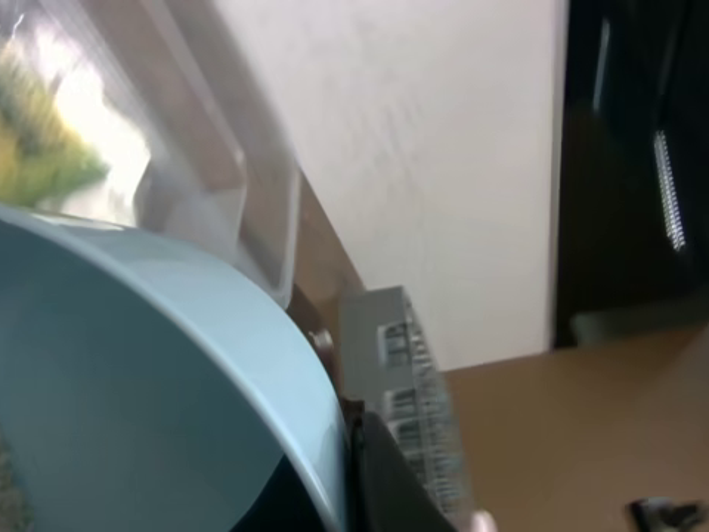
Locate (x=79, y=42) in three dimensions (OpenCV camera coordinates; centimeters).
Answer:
(-14.2, -11.5, 24.2)

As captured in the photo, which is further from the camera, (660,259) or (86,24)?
(660,259)

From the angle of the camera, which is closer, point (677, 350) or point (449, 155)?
point (449, 155)

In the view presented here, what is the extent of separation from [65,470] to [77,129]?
163 mm

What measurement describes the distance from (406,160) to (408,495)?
0.66m

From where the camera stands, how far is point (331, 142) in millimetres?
656

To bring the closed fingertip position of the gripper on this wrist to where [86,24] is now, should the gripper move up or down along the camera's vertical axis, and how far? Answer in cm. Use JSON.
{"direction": "up", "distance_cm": 16.0}

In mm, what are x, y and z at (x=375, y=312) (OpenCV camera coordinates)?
(30, 67, 692)

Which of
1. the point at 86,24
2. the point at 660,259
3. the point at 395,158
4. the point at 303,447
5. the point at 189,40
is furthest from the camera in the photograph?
the point at 660,259

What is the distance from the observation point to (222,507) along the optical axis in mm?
129

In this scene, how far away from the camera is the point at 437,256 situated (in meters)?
0.89

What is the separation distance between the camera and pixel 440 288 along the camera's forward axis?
0.97 metres

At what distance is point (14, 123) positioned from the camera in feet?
0.64

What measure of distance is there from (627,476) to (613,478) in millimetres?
28

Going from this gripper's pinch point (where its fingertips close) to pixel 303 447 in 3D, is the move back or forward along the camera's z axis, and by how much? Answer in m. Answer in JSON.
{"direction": "back", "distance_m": 0.029}

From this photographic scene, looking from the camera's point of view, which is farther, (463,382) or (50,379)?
(463,382)

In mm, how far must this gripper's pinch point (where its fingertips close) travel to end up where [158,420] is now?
60

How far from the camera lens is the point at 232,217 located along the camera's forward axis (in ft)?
0.93

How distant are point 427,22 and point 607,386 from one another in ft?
3.33

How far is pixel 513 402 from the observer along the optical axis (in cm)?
122.0

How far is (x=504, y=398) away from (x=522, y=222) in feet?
1.91

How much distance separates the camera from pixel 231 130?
1.554ft

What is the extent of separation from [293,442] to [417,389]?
1.882 ft

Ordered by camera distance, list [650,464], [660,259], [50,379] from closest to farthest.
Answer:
[50,379] → [650,464] → [660,259]

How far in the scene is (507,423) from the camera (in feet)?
3.92

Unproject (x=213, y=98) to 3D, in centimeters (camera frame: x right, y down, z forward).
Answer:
(-13.5, -16.0, 45.3)

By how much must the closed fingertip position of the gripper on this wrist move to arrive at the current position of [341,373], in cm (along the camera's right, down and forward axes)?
(-1.4, 11.0, 55.1)
